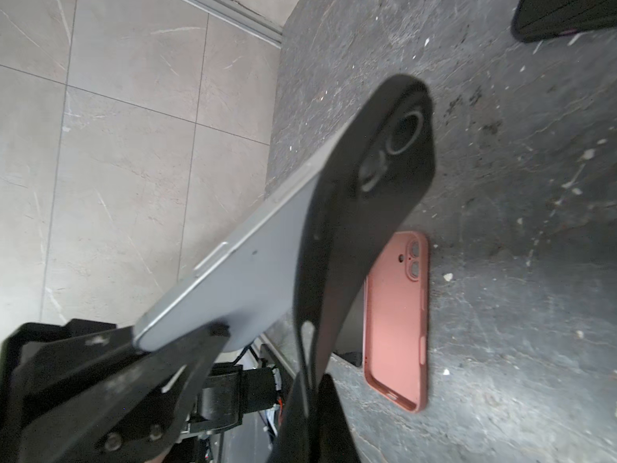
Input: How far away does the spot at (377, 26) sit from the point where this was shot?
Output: approx. 34.2 centimeters
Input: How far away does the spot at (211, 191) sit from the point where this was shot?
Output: approx. 71.9 centimeters
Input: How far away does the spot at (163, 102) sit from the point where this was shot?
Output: approx. 65.7 centimeters
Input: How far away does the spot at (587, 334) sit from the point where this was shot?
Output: approx. 14.3 centimeters
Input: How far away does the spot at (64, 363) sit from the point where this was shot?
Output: approx. 11.8 centimeters
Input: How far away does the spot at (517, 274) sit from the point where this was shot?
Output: approx. 17.6 centimeters
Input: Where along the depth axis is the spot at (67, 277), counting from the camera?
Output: approx. 59.1 centimeters
